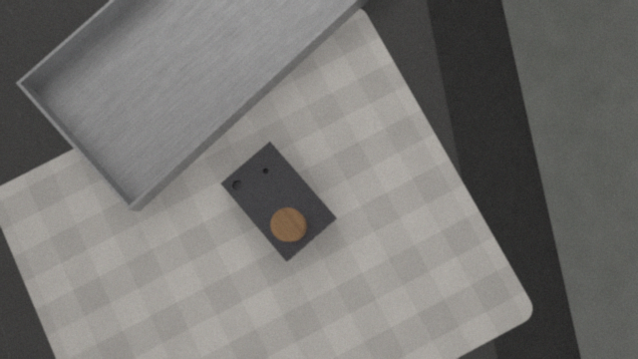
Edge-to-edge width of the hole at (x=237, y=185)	0.3 inches
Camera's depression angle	82°
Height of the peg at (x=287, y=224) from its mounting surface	1.2 inches
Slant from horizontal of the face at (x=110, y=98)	0°
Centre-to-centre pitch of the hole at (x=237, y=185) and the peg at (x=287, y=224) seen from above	2.2 inches
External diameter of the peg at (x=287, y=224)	1.0 inches
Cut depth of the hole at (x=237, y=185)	0.3 inches
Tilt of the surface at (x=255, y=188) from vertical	90°
